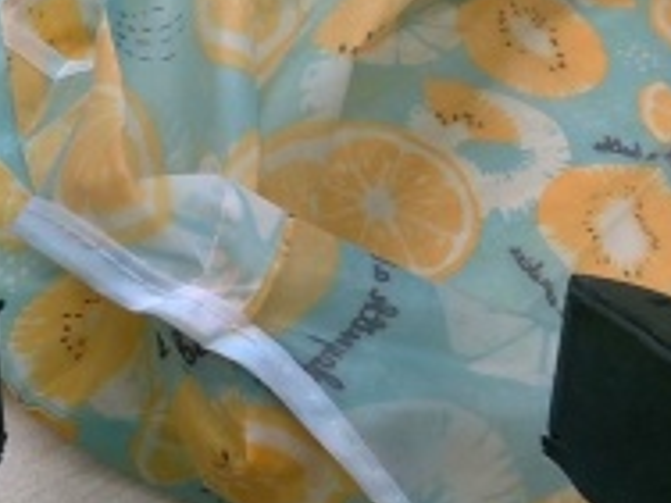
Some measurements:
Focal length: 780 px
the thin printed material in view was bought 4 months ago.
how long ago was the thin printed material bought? it was bought 4 months ago.
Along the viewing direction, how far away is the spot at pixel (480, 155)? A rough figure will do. ~228mm
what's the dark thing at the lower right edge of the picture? it looks like part of the gripper, a dark blocky finger.
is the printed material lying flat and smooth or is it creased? it's creased, with several folds in it.
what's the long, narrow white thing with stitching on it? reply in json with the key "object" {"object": "fabric strap or trim"}
